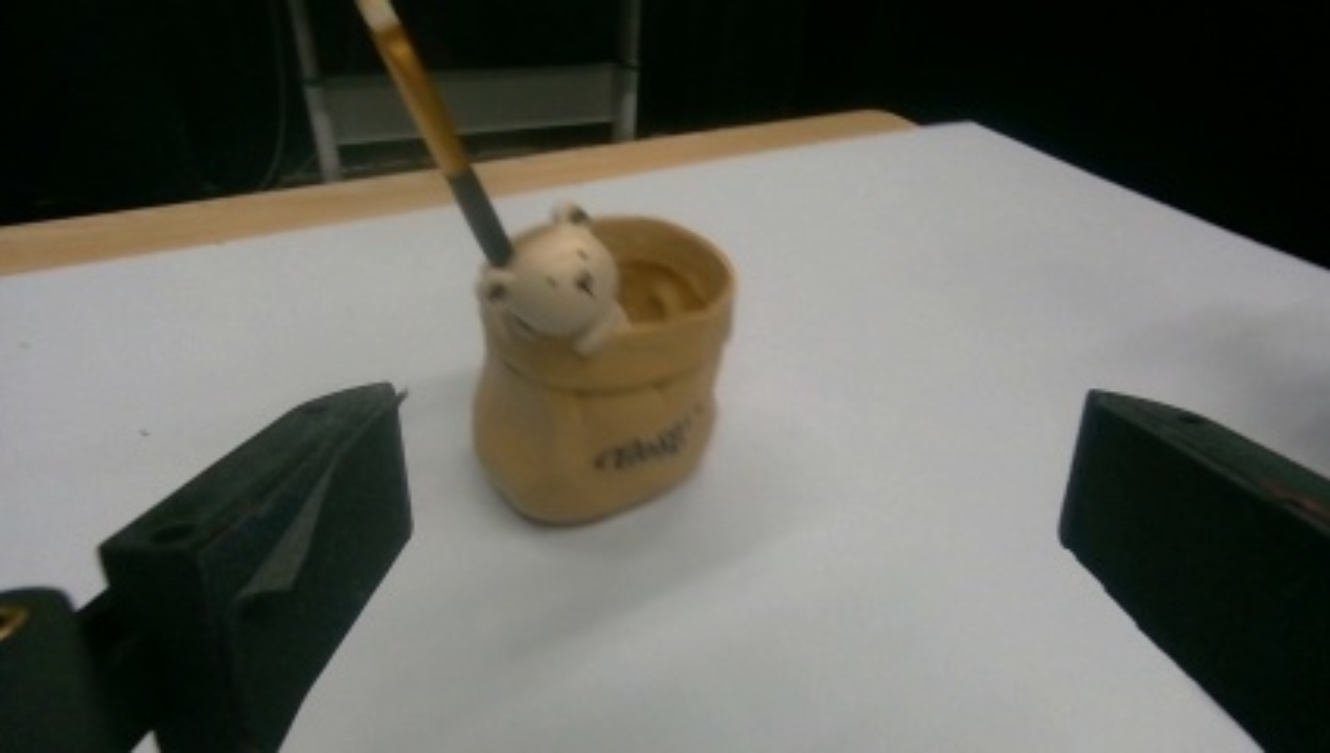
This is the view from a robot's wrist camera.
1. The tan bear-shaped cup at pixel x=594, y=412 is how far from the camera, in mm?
Approximately 195 mm.
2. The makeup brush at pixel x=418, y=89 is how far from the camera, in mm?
Approximately 153 mm.
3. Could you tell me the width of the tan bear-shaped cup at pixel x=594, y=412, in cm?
My estimate is 7.2 cm.
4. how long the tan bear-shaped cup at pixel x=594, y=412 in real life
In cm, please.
10.4 cm, roughly.
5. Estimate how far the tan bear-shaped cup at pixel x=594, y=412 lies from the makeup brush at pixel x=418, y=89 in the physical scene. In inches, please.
The distance is about 3.7 in.
